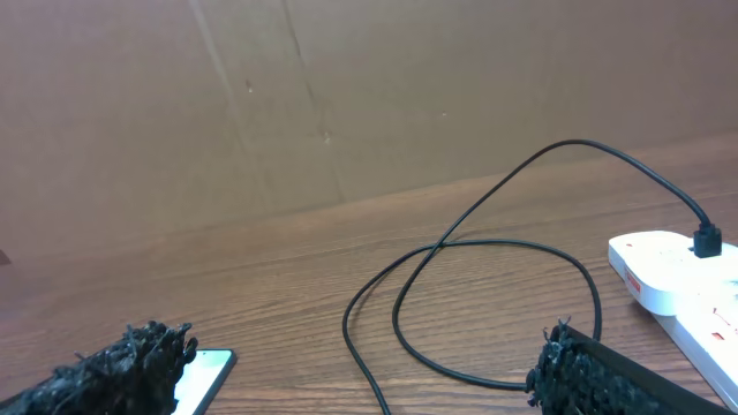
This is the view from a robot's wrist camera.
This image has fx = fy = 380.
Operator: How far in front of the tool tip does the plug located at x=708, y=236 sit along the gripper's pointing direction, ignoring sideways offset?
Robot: The plug located at x=708, y=236: 0.150 m.
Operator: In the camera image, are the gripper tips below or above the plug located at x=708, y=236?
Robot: In the camera image, the gripper tips are below the plug located at x=708, y=236.
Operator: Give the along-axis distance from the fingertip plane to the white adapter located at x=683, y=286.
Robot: Close to 0.136 m.
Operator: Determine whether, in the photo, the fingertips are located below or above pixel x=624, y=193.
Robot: The fingertips appear below pixel x=624, y=193 in the photo.
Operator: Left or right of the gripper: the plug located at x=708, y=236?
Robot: Right, no doubt.
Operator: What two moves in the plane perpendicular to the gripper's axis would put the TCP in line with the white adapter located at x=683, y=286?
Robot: Move the gripper 0.214 m right and 0.083 m down.
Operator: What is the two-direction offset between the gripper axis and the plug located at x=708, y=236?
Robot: The in-plane displacement from the gripper axis to the plug located at x=708, y=236 amounts to 0.232 m right and 0.053 m down.
